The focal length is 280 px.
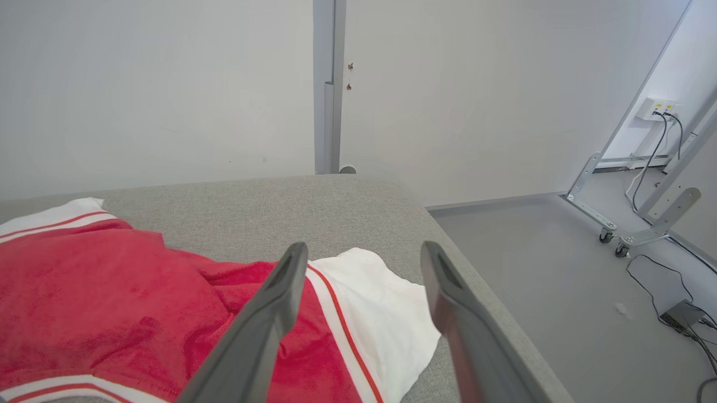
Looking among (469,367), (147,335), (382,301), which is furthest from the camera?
(382,301)

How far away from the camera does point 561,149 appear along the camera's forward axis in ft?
3.277

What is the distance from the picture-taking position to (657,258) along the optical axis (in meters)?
1.080

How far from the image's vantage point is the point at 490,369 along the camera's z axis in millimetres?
61

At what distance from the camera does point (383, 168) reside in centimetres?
75.9

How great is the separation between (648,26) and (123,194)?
138.5cm

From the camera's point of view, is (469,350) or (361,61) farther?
(361,61)

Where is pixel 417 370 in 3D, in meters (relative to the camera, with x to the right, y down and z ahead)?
(0.045, 0.130, 0.215)

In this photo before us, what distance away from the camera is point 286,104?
52.2cm

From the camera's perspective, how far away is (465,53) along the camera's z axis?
2.142ft

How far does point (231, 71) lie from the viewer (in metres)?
0.460

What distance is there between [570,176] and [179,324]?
137.2 centimetres

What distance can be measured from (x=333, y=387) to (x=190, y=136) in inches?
19.00

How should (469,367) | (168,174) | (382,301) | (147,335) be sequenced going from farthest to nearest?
1. (168,174)
2. (382,301)
3. (147,335)
4. (469,367)

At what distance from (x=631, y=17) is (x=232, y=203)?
3.820 ft

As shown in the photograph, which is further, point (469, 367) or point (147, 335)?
point (147, 335)

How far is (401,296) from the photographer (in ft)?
0.852

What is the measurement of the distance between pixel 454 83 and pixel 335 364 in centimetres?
68.3

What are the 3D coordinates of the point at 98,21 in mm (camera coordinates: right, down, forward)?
(-357, -247, 362)

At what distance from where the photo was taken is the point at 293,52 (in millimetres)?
477

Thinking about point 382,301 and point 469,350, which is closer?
point 469,350

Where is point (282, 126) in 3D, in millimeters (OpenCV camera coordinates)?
(-149, -145, 542)

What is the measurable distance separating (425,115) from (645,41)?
0.808m
